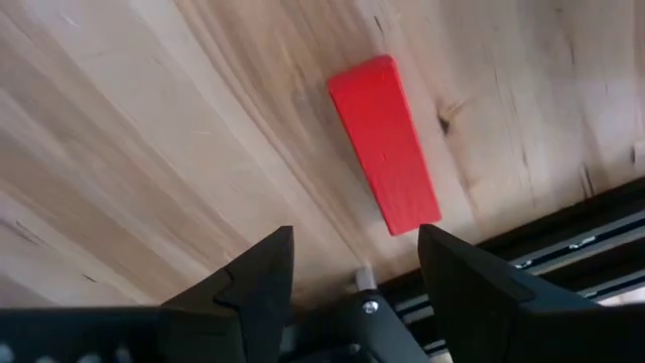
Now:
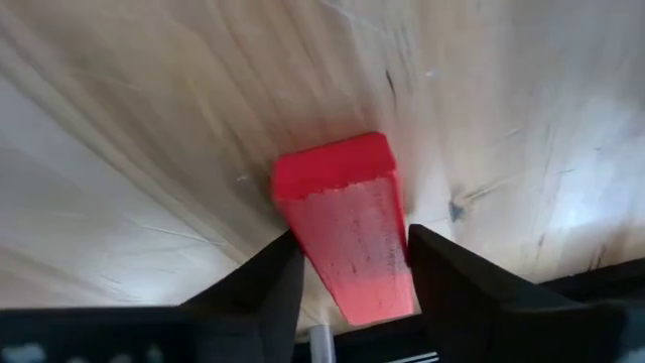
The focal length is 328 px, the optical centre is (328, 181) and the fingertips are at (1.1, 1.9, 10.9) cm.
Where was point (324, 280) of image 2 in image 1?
[368, 178]
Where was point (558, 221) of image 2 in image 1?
[529, 133]
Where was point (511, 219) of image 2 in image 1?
[489, 132]
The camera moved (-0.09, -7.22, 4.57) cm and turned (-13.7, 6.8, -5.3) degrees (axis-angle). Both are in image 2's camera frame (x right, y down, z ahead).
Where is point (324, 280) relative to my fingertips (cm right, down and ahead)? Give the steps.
Same point in image 1: (368, 178)
Lens distortion: small
Corrected for the turn = (368, 178) rotated by (13.7, -6.8, 5.3) degrees = (333, 100)
Shift in y = 100 - 280 = -180 px
Pixels from centre = 100 - 181 = -81 px
Depth = (focal length * move down - pixels from centre * move ahead) / shift = (328 * (-7.22) - (-81) * 4.57) / (-180) = (-2368.16 - (-370.17)) / (-180) = -1997.99 / (-180) = 11.1 cm
Right of the camera = (x - centre x) * depth / focal length = (324 - 328) * 11.1 / 328 = -0.1 cm
Down from the camera = (y - centre y) * depth / focal length = (280 - 181) * 11.1 / 328 = 3.4 cm
From the fingertips = (right, down, depth) - fingertips = (-0.1, 3.4, 11.1) - (1.1, 1.9, 10.9) = (-1.2, 1.5, 0.2) cm
Would the fingertips close on that exact spot? maybe
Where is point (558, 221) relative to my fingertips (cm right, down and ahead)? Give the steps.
Same point in image 1: (529, 133)
Lens distortion: small
Corrected for the turn = (529, 133) rotated by (13.7, -6.8, 5.3) degrees = (495, 72)
Shift in y = 72 - 221 = -149 px
Pixels from centre = 72 - 181 = -109 px
Depth = (focal length * move down - pixels from centre * move ahead) / shift = (328 * (-7.22) - (-109) * 4.57) / (-149) = (-2368.16 - (-498.13)) / (-149) = -1870.03 / (-149) = 12.6 cm
Right of the camera = (x - centre x) * depth / focal length = (558 - 328) * 12.6 / 328 = 8.8 cm
Down from the camera = (y - centre y) * depth / focal length = (221 - 181) * 12.6 / 328 = 1.5 cm
From the fingertips = (right, down, depth) - fingertips = (8.8, 1.5, 12.6) - (1.1, 1.9, 10.9) = (7.7, -0.4, 1.7) cm
Would the fingertips close on that exact spot? no
